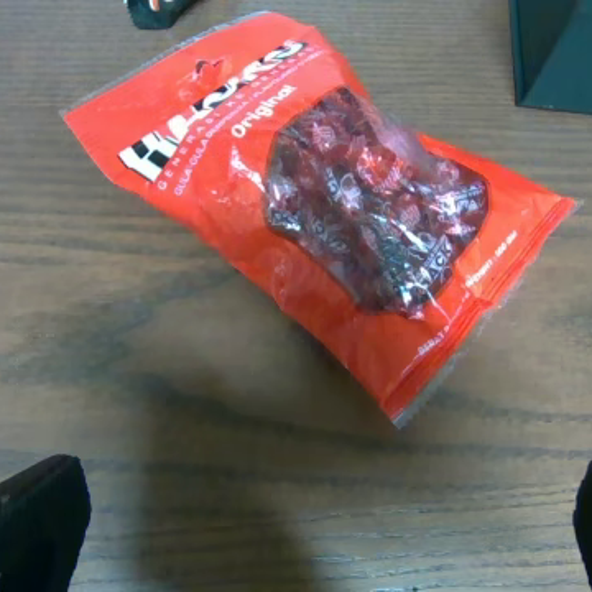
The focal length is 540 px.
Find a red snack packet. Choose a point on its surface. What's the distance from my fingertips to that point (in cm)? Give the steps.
Where the fingertips would meet: at (322, 485), depth ≈ 9.5 cm
Red snack packet: at (383, 229), depth ≈ 17.9 cm
Forward = object depth - fingertip depth = 17.9 - 9.5 = 8.4 cm
Right of the fingertips ≈ 2.0 cm
Down from the fingertips ≈ -5.6 cm
Distance = √(forward² + right² + down²) = √(8.4² + 2.0² + (-5.6)²) = 10.3 cm
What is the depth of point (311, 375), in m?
0.198
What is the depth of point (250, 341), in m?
0.201
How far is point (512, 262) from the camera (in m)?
0.192
